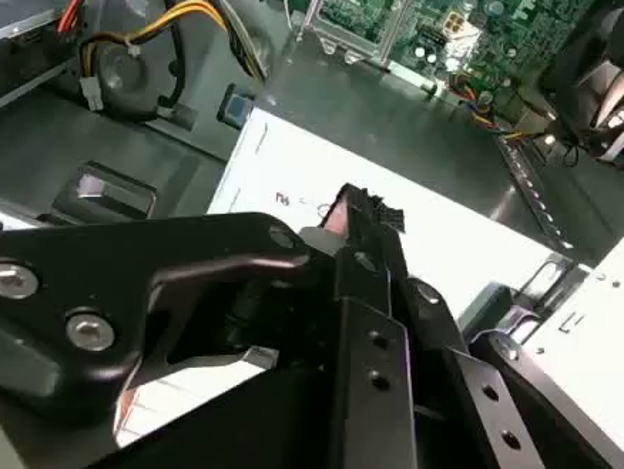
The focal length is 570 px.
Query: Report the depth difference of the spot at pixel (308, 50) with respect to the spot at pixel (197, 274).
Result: 19.2 centimeters
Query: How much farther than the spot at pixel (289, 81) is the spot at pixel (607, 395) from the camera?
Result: 23.4 centimeters
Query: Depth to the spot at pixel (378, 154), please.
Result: 21.4 centimeters
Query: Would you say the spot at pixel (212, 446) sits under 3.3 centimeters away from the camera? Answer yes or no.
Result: No
